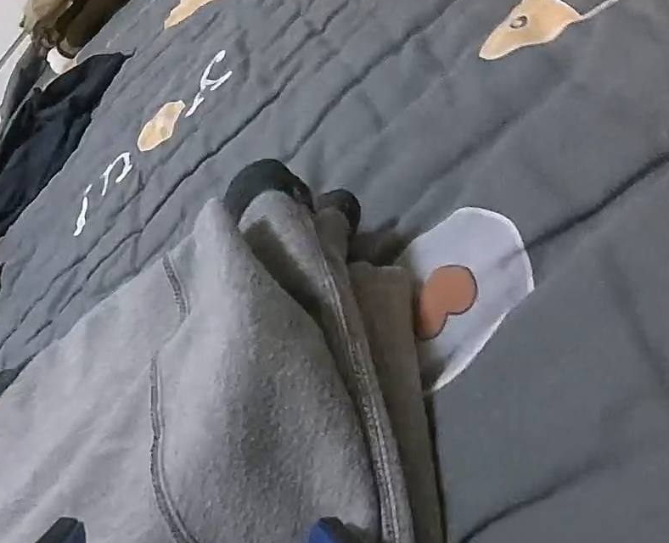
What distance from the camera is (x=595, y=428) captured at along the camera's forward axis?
142 mm

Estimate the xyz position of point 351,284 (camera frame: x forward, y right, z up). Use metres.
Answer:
(0.201, 0.005, -0.004)

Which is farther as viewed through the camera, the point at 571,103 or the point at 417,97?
the point at 417,97

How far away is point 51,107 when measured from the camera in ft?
3.008

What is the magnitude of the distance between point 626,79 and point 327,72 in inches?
8.07

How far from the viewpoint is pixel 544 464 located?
0.146 m

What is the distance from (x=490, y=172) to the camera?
0.224 meters

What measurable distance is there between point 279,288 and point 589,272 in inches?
3.55

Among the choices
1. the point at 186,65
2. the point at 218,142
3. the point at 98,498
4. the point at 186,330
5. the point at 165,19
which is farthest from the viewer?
the point at 165,19

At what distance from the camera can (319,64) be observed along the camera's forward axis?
0.385m

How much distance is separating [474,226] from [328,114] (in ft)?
0.497

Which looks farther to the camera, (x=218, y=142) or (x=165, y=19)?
(x=165, y=19)

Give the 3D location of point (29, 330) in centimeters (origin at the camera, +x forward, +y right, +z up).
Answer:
(47.0, -24.6, -4.3)

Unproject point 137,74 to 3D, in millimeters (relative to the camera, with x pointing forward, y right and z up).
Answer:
(755, -237, 259)

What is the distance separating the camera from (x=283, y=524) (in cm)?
14.3

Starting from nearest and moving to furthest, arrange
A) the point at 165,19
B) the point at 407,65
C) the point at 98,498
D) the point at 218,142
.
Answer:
the point at 98,498
the point at 407,65
the point at 218,142
the point at 165,19

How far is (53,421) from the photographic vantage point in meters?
0.236

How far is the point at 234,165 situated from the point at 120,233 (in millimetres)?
120

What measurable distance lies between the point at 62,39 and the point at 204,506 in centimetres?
149.5

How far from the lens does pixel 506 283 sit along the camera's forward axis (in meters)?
0.189

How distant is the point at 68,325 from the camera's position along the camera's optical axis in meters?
0.417

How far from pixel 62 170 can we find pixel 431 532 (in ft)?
2.388

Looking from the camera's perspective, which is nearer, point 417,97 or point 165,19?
point 417,97
